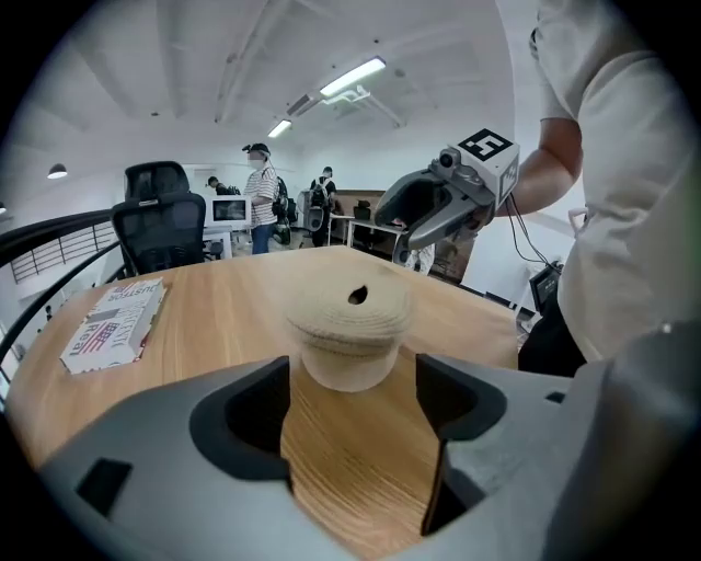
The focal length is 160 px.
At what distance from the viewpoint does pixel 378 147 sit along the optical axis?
9.612 feet

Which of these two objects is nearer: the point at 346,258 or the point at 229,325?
the point at 229,325

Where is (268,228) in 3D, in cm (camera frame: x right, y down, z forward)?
(-93.6, -55.0, 169.4)

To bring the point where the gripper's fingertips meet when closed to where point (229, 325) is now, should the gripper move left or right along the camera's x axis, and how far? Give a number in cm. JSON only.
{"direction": "left", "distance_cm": 21.9}

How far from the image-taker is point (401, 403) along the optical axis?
162 millimetres

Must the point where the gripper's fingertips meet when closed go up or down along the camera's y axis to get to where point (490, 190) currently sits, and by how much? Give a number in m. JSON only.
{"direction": "up", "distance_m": 0.158}

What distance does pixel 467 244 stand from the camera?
7.564ft

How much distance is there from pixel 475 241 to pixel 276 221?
2.81 metres

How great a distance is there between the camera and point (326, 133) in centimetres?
373.7

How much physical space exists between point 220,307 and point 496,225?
299.1cm

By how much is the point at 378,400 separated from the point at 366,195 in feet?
12.80

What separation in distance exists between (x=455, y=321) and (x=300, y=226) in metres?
6.14

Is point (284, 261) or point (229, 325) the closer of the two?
point (229, 325)

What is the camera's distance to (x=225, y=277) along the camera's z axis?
15.38 inches

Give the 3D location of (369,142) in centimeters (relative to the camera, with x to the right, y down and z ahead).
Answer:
(37.0, -296.3, 304.0)

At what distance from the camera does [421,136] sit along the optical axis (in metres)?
2.28

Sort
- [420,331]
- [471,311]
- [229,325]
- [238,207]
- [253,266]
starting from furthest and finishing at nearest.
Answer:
[238,207]
[253,266]
[471,311]
[420,331]
[229,325]

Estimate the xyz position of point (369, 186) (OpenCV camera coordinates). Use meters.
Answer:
(0.372, -2.006, 3.375)

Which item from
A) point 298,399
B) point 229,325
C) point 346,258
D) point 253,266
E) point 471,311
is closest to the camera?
point 298,399

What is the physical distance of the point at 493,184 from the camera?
14.0cm

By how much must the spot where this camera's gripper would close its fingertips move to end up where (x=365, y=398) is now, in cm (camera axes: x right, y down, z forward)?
(0.7, 8.7, 5.7)

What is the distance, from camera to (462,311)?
36.7 cm

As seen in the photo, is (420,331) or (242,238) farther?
(242,238)

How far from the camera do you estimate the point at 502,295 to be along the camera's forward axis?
2042mm

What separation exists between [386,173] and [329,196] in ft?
4.12

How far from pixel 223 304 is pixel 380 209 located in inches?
13.54

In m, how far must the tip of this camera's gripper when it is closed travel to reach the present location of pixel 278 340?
0.18
